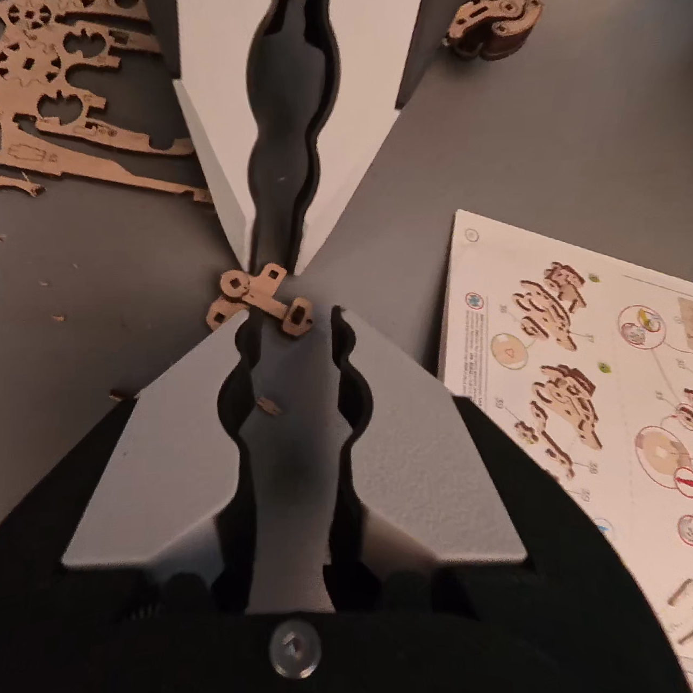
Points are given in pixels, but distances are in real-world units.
how far away is the spot at pixel (509, 131) from the spot at pixel (252, 216)
=> roughly 144 mm
Estimate, in the real 3D scene, the distance from the spot at pixel (583, 227) to the spot at pixel (655, 156).
=> 65 mm
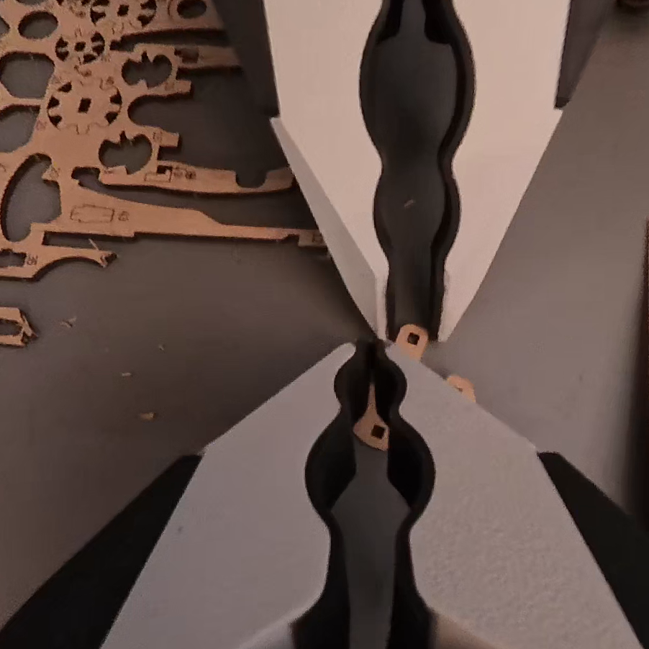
how far away is the spot at pixel (147, 555) from the spot at pixel (85, 48)
=> roughly 197 mm
Estimate, in the real 3D scene, the distance from the spot at pixel (66, 56) to the spot at pixel (129, 92).
=> 30 mm
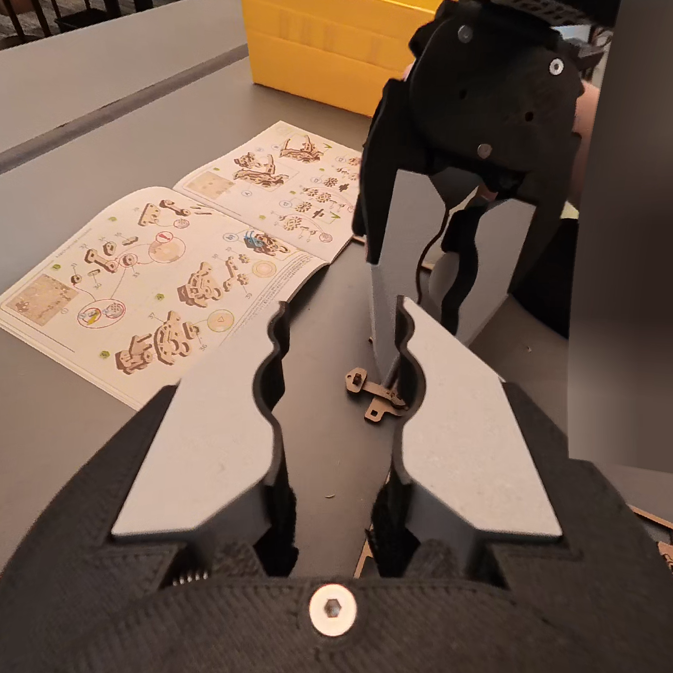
how far away is the spot at pixel (632, 521) from the spot at pixel (332, 194)
=> roughly 309 mm
Estimate, in the real 3D scene, the distance from the spot at pixel (371, 15) to the spot at pixel (272, 274).
=> 278 mm
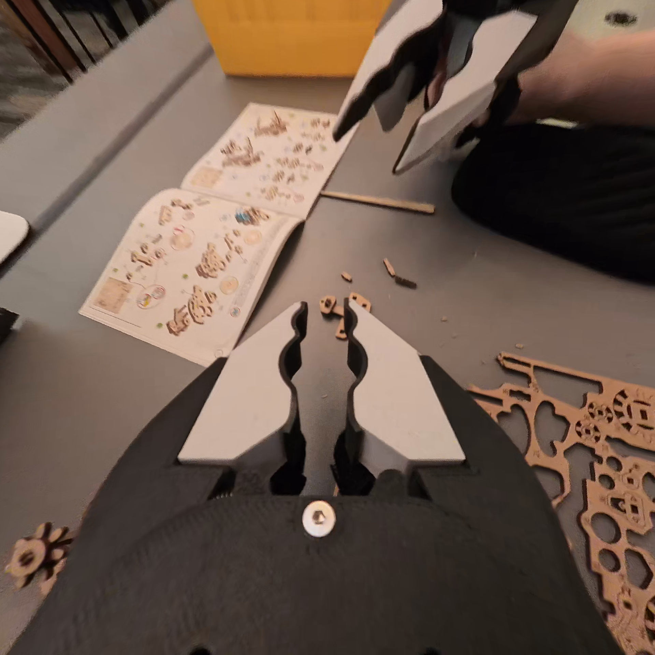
how far away is the spot at pixel (16, 361) from the spot at pixel (253, 257)
=> roughly 200 mm
Estimate, in the real 3D scene, the distance from the spot at pixel (526, 227) to the spot at pixel (459, 203).
=> 56 mm
